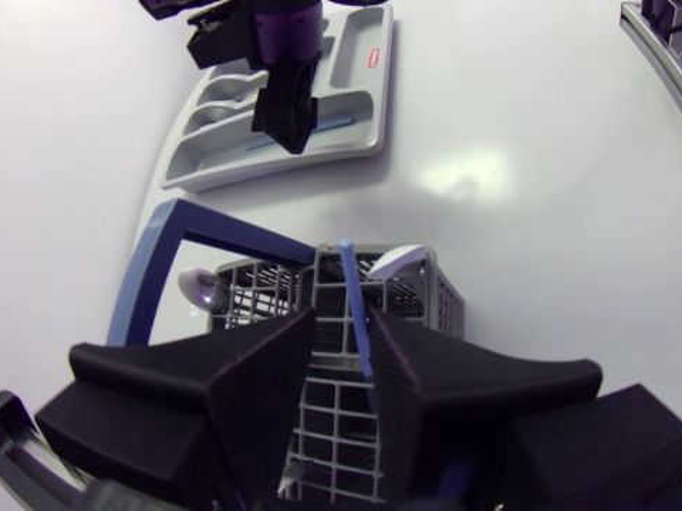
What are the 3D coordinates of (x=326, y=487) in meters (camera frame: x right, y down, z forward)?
(-0.009, 0.114, 0.128)

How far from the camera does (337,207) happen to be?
1.076ft

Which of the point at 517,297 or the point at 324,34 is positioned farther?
the point at 324,34

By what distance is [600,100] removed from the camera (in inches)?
8.37

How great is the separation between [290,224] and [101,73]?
61.2 centimetres

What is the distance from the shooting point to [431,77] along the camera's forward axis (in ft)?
1.050

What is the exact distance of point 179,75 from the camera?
69.0 centimetres

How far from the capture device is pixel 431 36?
34.1 centimetres

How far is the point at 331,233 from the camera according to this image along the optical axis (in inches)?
12.66

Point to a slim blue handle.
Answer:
(354,304)

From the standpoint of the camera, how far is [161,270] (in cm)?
9.1

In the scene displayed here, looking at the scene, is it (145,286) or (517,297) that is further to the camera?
(517,297)

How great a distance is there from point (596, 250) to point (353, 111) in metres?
0.293

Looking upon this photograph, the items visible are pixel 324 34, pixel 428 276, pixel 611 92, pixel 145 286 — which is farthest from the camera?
pixel 324 34

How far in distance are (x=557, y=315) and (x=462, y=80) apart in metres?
0.262

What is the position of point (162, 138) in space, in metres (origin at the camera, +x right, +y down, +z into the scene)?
(-0.433, -0.271, 0.652)

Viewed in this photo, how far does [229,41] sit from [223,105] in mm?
311

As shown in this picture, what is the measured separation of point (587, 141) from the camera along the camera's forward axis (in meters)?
0.215
